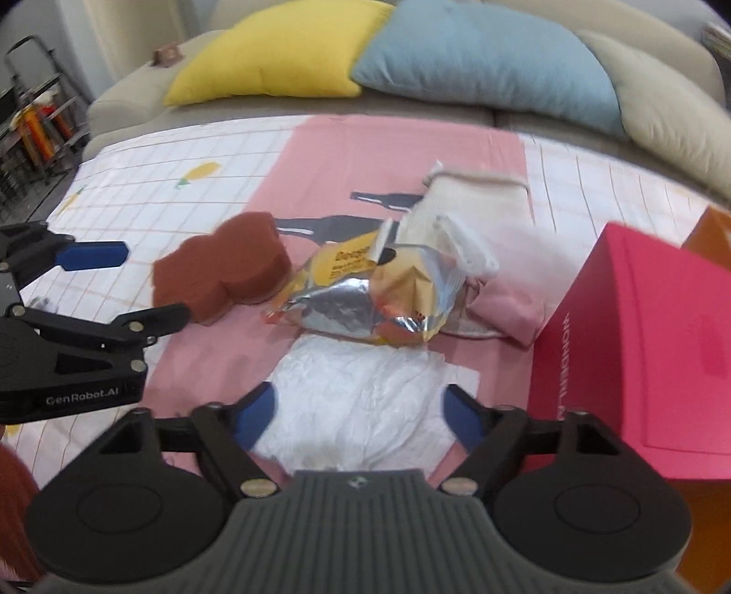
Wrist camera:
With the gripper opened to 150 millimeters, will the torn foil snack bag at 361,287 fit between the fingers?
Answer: Yep
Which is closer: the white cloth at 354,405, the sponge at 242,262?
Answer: white cloth
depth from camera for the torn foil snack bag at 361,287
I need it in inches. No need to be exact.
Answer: 8
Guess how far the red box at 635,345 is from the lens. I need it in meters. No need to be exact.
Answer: 0.10
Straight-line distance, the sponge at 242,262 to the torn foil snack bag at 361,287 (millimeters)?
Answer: 103
